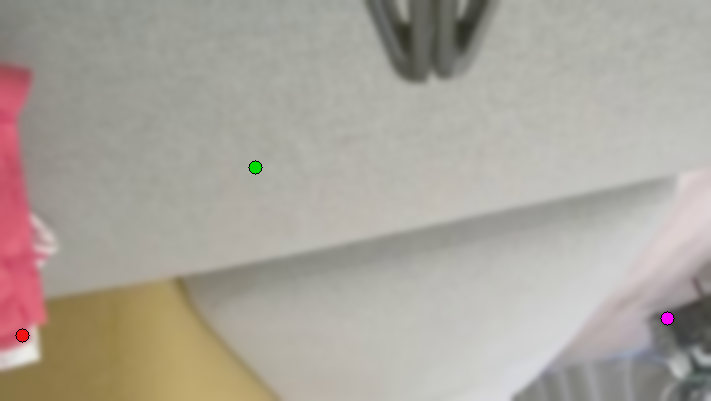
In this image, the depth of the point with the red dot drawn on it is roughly 29.4 centimetres.
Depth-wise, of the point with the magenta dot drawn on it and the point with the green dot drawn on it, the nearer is the point with the green dot drawn on it.
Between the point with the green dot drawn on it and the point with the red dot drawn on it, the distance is 12.4 centimetres.
